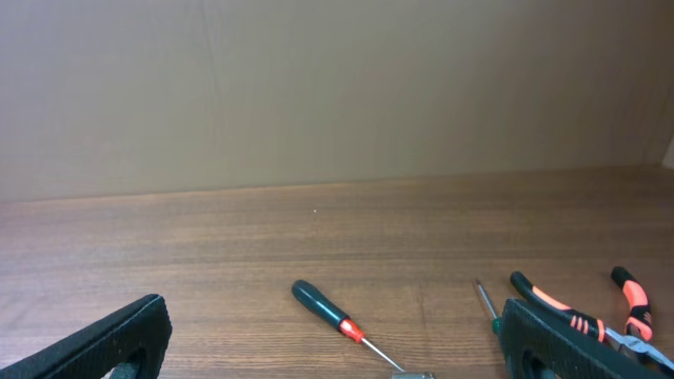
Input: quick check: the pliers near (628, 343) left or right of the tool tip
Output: Right, I think.
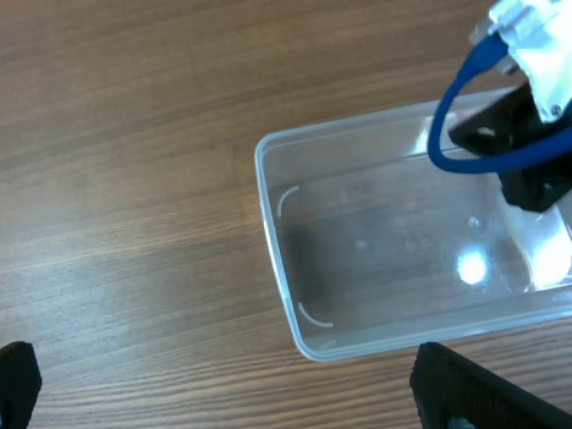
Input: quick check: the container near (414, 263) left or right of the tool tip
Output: Right, I think.
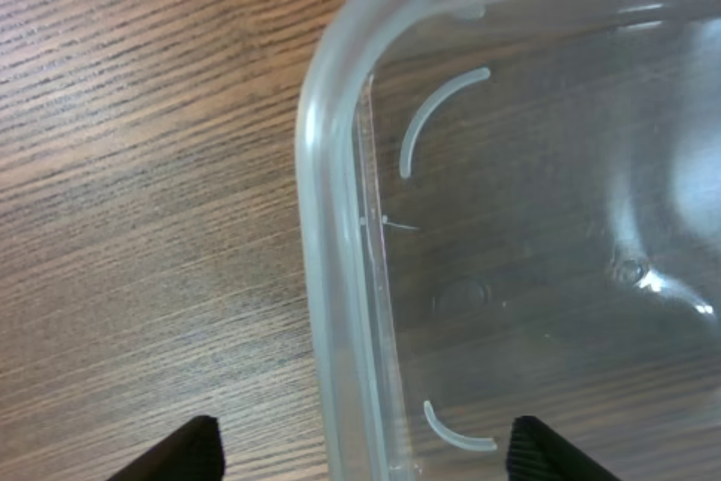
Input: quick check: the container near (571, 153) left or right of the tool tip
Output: Right, I think.
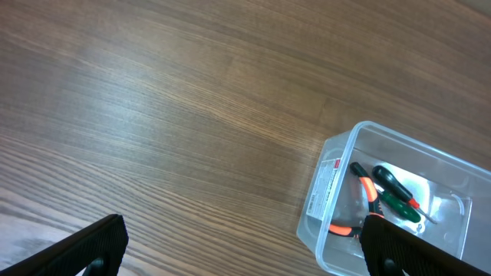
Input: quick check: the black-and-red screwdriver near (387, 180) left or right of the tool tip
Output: Right, I think.
